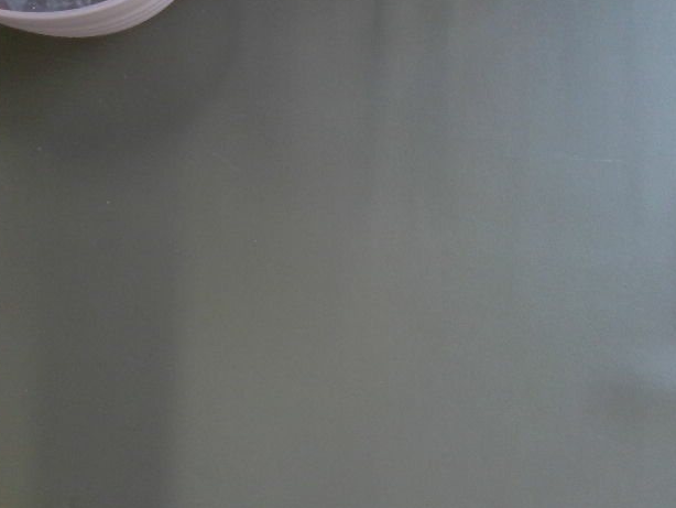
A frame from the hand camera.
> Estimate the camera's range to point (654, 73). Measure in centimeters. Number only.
39.4
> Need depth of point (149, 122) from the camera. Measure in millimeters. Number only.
351
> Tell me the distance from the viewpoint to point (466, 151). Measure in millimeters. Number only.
377
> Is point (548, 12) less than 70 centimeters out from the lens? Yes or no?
yes
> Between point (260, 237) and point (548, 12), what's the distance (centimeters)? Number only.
27.5
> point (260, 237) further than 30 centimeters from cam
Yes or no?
yes
